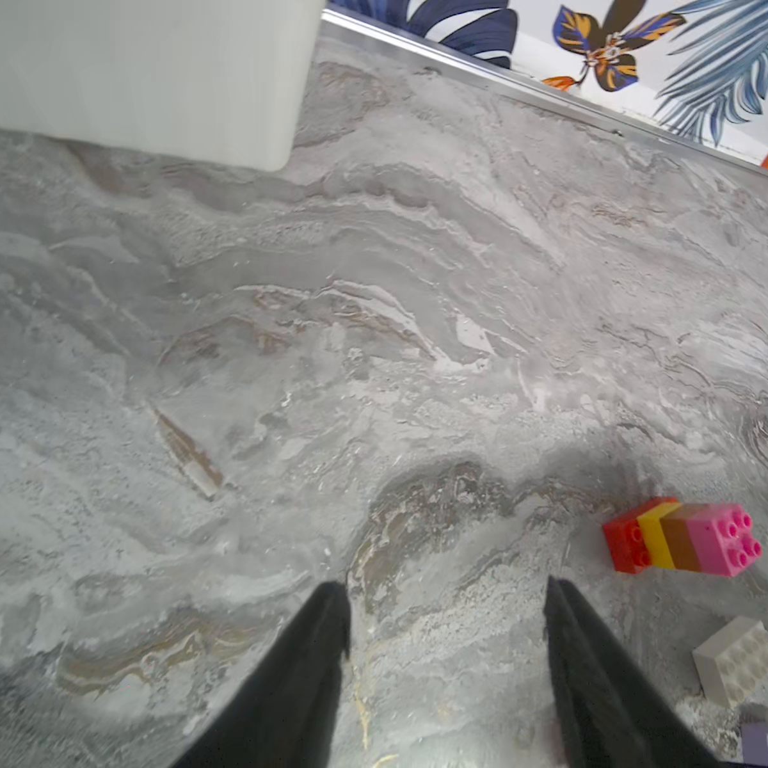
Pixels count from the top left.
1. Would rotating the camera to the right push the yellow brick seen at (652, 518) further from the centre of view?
no
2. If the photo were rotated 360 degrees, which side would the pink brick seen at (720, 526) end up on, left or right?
right
